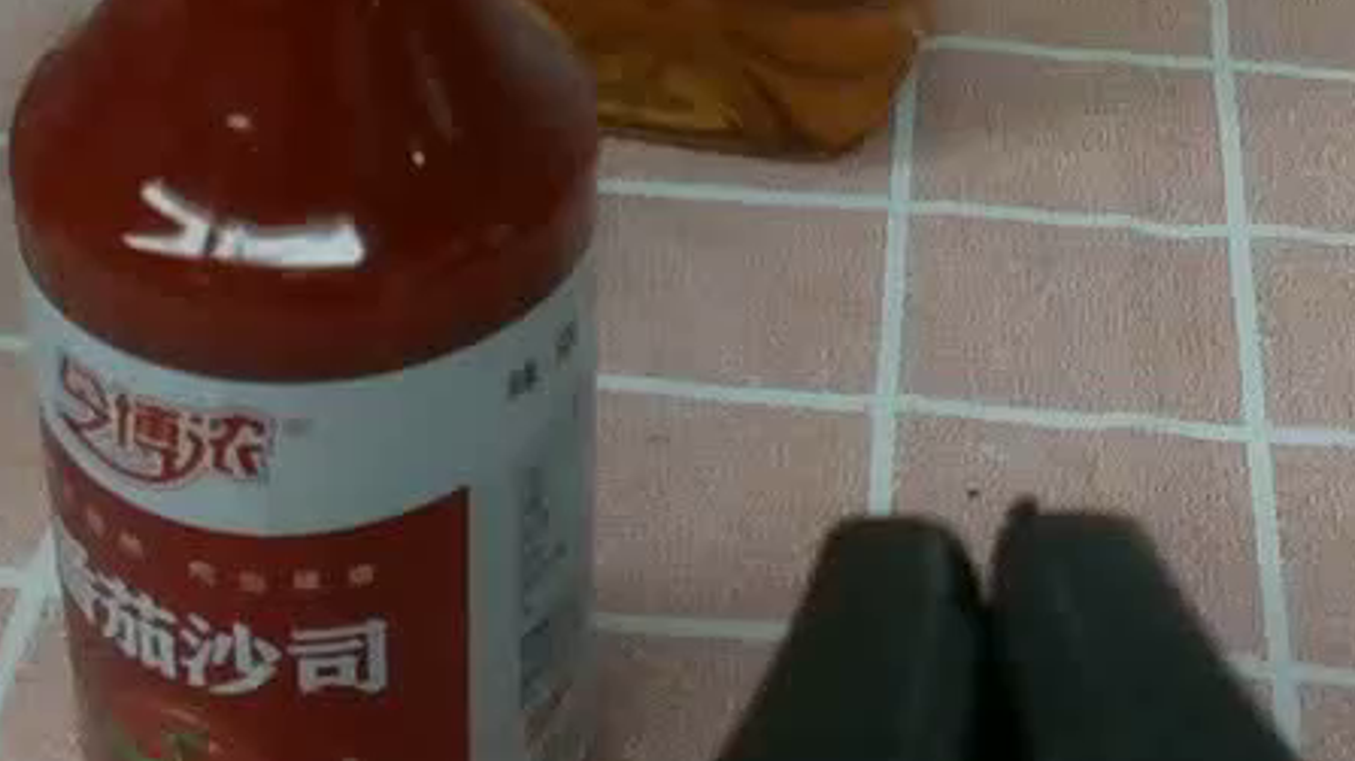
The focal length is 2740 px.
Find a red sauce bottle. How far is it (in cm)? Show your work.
Location: (307, 113)
Edge pixels: (14, 173), (589, 106)
Size in the image = √((589 - 14)² + (173 - 106)²) = 579 px
Real size ≈ 5.3 cm
Depth = focal length × real size / size in the image = 2740 × 5.3 / 579 = 25.1 cm
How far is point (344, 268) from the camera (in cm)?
24.8
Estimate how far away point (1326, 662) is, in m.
0.350
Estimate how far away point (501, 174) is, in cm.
25.7
